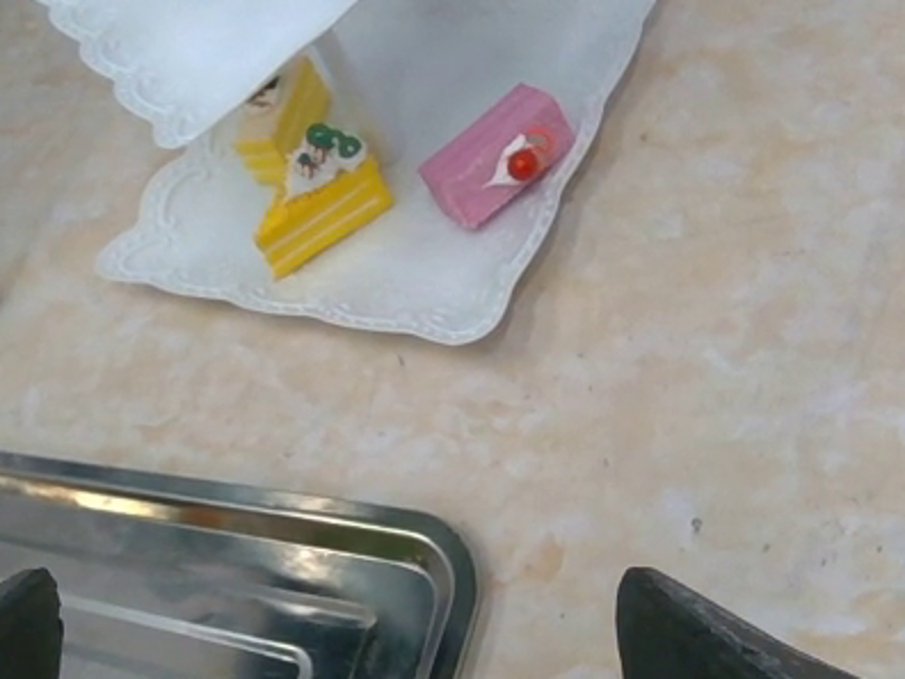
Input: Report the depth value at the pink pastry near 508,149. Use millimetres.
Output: around 448mm
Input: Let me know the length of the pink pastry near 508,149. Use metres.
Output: around 0.069m
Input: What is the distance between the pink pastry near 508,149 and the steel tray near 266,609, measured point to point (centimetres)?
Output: around 23.2cm
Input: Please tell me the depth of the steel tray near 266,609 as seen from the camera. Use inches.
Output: around 16.4in
